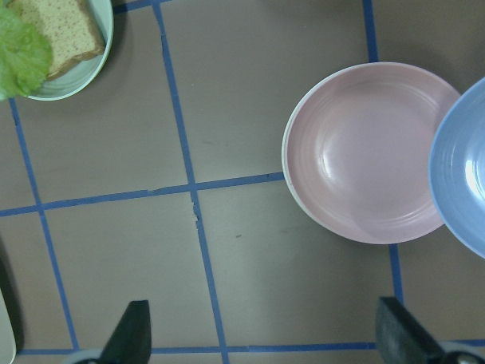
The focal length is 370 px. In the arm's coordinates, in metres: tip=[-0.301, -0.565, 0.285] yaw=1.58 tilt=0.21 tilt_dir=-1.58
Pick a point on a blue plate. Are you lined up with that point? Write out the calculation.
Blue plate: pixel (457, 154)
Spot straight below the gripper: (293, 195)
Gap right in the picture ≈ 0.173 m
Gap up in the picture ≈ 0.046 m
Picture right, in the arm's axes = (cos(yaw), sin(yaw)) = (cos(1.58), sin(1.58)) = (-0.009, 1.000)
Picture up, in the arm's axes = (-sin(yaw), cos(yaw)) = (-1.000, -0.009)
Move = gap right × picture right + gap up × picture up = 0.173 × (-0.009, 1.000) + 0.046 × (-1.000, -0.009) = (-0.048, 0.173) m
Target = tip + move = (-0.301, -0.565) + (-0.048, 0.173) = (-0.349, -0.392) m
Length of the move = √((-0.048)² + 0.173²) = 0.180 m
Lined up (within 0.02 m)? 0.180 ≥ 0.02, so no
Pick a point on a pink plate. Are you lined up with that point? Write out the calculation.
Pink plate: pixel (358, 138)
Spot straight below the gripper: (293, 195)
Gap right in the picture ≈ 0.075 m
Gap up in the picture ≈ 0.064 m
Picture right, in the arm's axes = (cos(yaw), sin(yaw)) = (cos(1.58), sin(1.58)) = (-0.009, 1.000)
Picture up, in the arm's axes = (-sin(yaw), cos(yaw)) = (-1.000, -0.009)
Move = gap right × picture right + gap up × picture up = 0.075 × (-0.009, 1.000) + 0.064 × (-1.000, -0.009) = (-0.065, 0.074) m
Target = tip + move = (-0.301, -0.565) + (-0.065, 0.074) = (-0.366, -0.491) m
Length of the move = √((-0.065)² + 0.074²) = 0.098 m
Lined up (within 0.02 m)? 0.098 ≥ 0.02, so no
